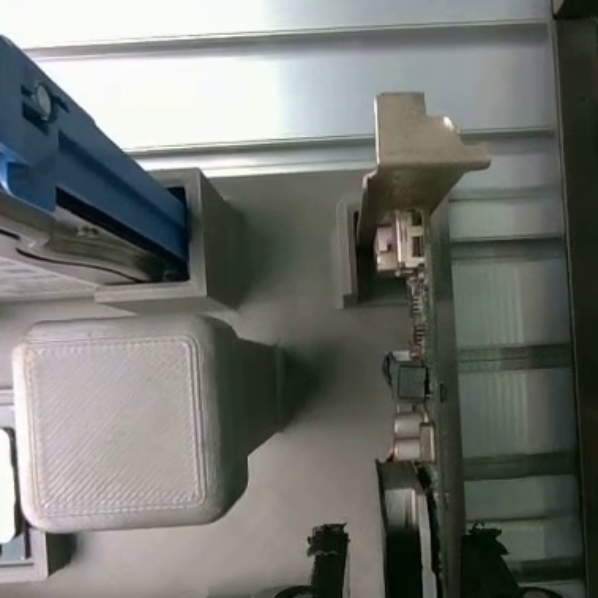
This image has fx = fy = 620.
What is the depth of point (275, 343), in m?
0.223
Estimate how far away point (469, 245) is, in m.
0.229
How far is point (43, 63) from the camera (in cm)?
22.8
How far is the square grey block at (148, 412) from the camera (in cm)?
8.2
